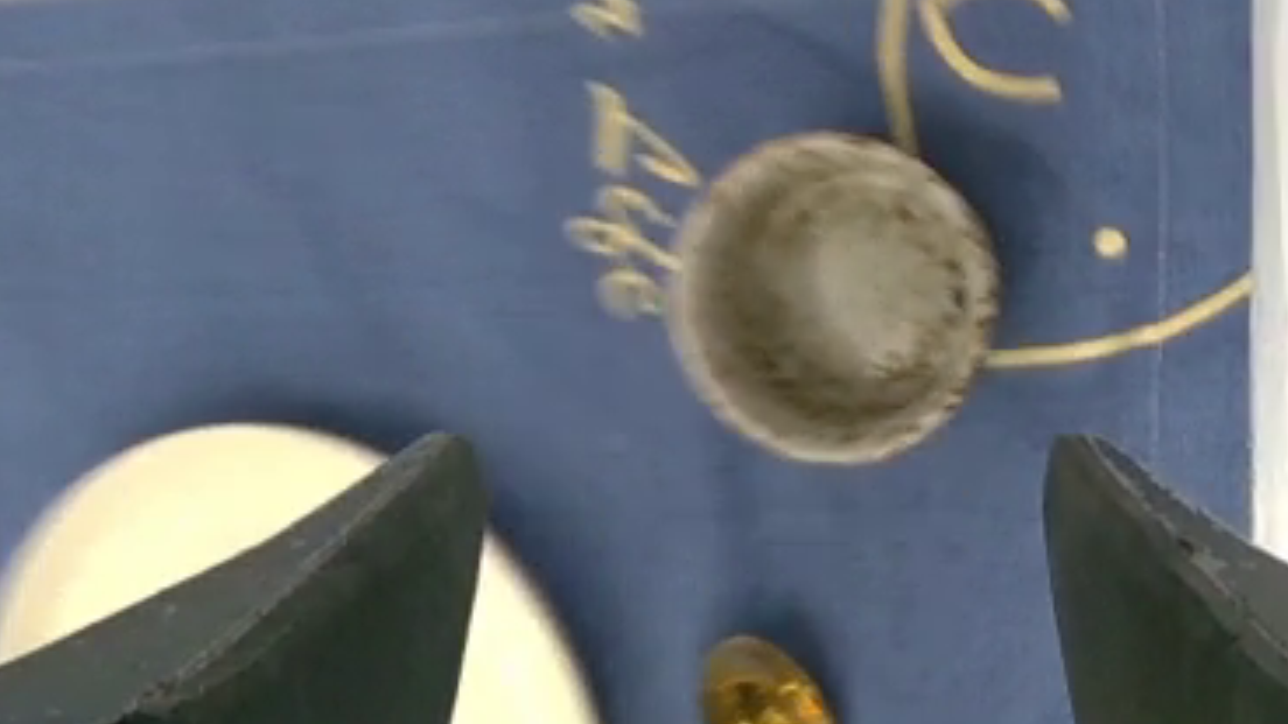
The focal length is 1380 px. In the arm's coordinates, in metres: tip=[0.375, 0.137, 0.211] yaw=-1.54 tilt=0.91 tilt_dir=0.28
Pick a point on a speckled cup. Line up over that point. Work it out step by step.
Speckled cup: pixel (838, 267)
Where the gripper would land: (976, 375)
Offset right in the image ≈ -0.037 m
Offset up in the image ≈ 0.023 m
Image right, in the arm's axes = (cos(yaw), sin(yaw)) = (cos(-1.54), sin(-1.54)) = (0.031, -1.000)
Image up, in the arm's axes = (-sin(yaw), cos(yaw)) = (1.000, 0.031)
Move = offset right × image right + offset up × image up = -0.037 × (0.031, -1.000) + 0.023 × (1.000, 0.031) = (0.022, 0.038) m
Goal = tip + move = (0.375, 0.137) + (0.022, 0.038) = (0.397, 0.175) m
Distance to move = √(0.022² + 0.038²) = 0.044 m
Lined up already (within 0.02 m)? 0.044 ≥ 0.02, so no
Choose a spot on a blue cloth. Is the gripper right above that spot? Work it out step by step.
Blue cloth: pixel (145, 211)
Where the gripper would land: (976, 375)
Offset right in the image ≈ -0.242 m
Offset up in the image ≈ 0.038 m
Image right, in the arm's axes = (cos(yaw), sin(yaw)) = (cos(-1.54), sin(-1.54)) = (0.031, -1.000)
Image up, in the arm's axes = (-sin(yaw), cos(yaw)) = (1.000, 0.031)
Move = offset right × image right + offset up × image up = -0.242 × (0.031, -1.000) + 0.038 × (1.000, 0.031) = (0.030, 0.243) m
Goal = tip + move = (0.375, 0.137) + (0.030, 0.243) = (0.405, 0.380) m
Distance to move = √(0.030² + 0.243²) = 0.245 m
Lined up (within 0.02 m)? 0.245 ≥ 0.02, so no
